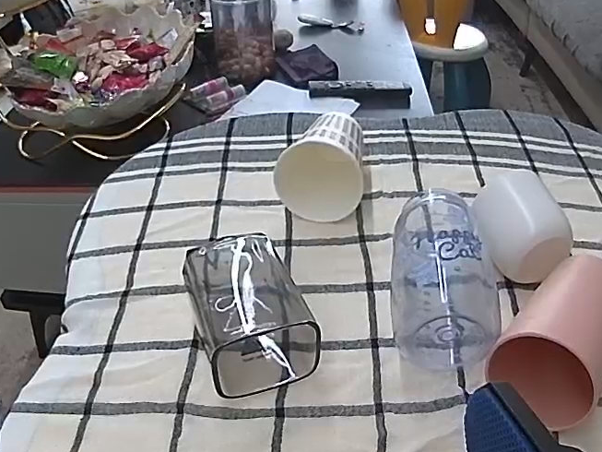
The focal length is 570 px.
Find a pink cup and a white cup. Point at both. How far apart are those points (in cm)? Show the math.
Pink cup: pixel (572, 322), depth ≈ 27.9 cm
White cup: pixel (317, 176), depth ≈ 45.6 cm
Difference in the image plane ≈ 15.8 cm
Depth difference = 45.6 - 27.9 = 17.7 cm
Total distance = √(difference in the image plane² + depth difference²) = √(15.8² + 17.7²) = 23.7 cm
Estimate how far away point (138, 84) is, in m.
0.748
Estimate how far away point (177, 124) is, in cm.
81.9
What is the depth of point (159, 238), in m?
0.480
